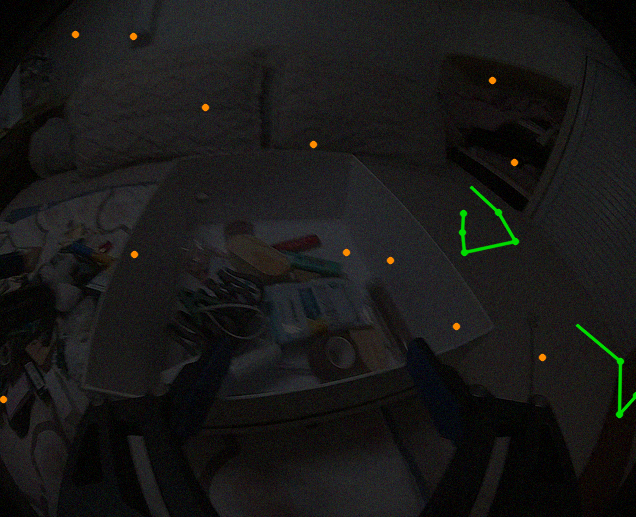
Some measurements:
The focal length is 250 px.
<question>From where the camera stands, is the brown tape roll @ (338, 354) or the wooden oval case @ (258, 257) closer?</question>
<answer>the brown tape roll</answer>
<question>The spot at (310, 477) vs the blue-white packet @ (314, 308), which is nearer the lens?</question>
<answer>the spot at (310, 477)</answer>
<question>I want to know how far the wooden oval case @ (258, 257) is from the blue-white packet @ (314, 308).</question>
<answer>8.7 cm</answer>
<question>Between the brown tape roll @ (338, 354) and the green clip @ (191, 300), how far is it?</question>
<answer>13.6 cm</answer>
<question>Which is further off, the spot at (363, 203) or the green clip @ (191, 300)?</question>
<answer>the spot at (363, 203)</answer>
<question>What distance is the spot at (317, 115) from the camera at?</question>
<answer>61.8 cm</answer>
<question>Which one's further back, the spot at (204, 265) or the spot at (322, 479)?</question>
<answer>the spot at (204, 265)</answer>
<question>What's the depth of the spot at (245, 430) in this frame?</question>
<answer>15.3 cm</answer>
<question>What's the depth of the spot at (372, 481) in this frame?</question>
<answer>14.1 cm</answer>
